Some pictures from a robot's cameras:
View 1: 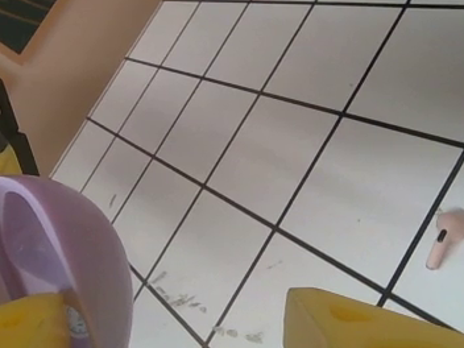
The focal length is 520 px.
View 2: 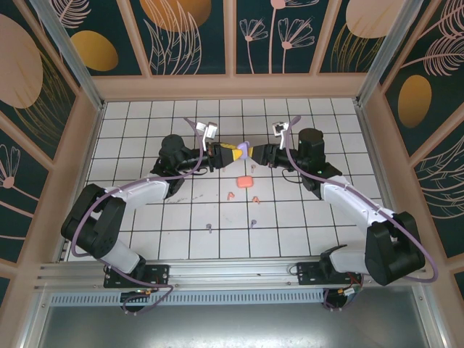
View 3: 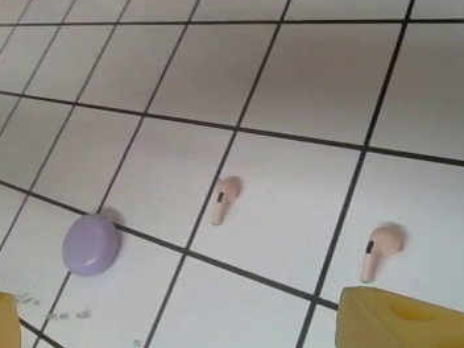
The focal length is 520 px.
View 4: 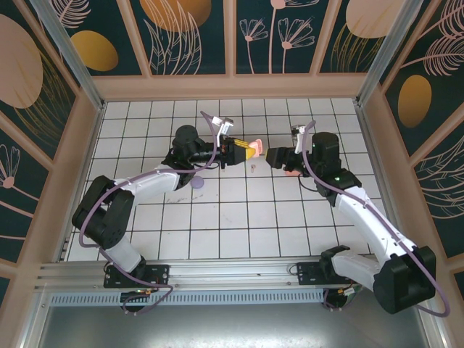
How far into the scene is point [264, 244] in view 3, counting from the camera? Close to 351 mm.
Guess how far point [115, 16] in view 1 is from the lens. 755 mm or so.
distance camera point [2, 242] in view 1 That's 94 mm.
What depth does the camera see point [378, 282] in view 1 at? Looks like 329 mm.
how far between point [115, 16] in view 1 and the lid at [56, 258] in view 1 roughly 725 mm
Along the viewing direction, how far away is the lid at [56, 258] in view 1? 90 mm, roughly.
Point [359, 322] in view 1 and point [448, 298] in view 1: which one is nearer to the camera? Pretty sure it's point [359, 322] in view 1.
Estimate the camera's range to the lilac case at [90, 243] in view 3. The depth is 400 mm.
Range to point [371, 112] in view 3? I'd say 355 mm.
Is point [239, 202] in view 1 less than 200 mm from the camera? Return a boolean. False
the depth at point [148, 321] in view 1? Its depth is about 444 mm.
